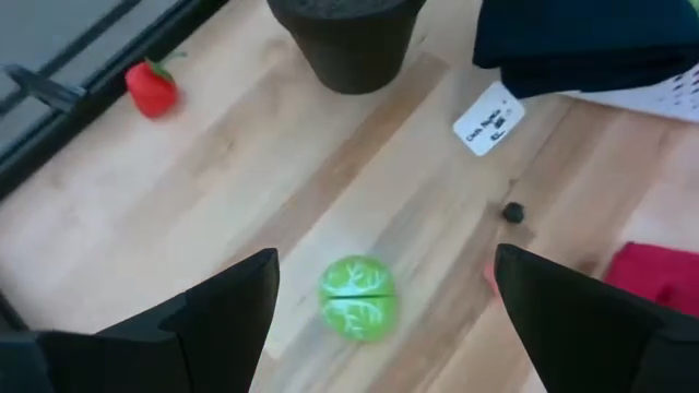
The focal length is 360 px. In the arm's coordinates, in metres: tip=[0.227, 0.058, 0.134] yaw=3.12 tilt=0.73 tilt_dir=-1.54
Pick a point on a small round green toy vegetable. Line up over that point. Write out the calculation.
Small round green toy vegetable: at (357, 297)
Going straight down, the gripper lands at: (378, 300)
Gap right in the picture ≈ -0.013 m
Gap up in the picture ≈ 0.002 m
Picture right, in the arm's axes = (cos(yaw), sin(yaw)) = (cos(3.12), sin(3.12)) = (-1.000, 0.022)
Picture up, in the arm's axes = (-sin(yaw), cos(yaw)) = (-0.022, -1.000)
Move = gap right × picture right + gap up × picture up = -0.013 × (-1.000, 0.022) + 0.002 × (-0.022, -1.000) = (0.013, -0.002) m
Target = tip + move = (0.227, 0.058) + (0.013, -0.002) = (0.240, 0.056) m
Length of the move = √(0.013² + (-0.002)²) = 0.013 m
Lined up already (within 0.02 m)? 0.013 < 0.02, so yes
